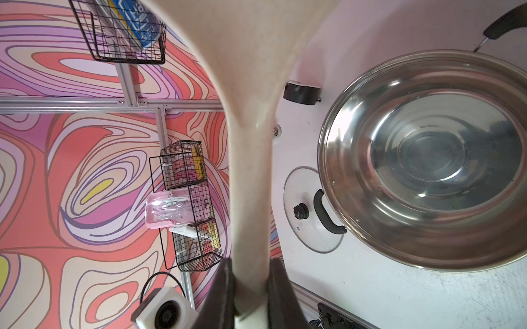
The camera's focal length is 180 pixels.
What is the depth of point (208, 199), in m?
0.598
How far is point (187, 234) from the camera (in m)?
0.503
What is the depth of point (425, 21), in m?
0.291
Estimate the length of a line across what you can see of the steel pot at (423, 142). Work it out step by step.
Physical size: about 24.8 cm
Edges: (422, 52), (422, 267)
Size in pixels = 267 - 52 = 215 px
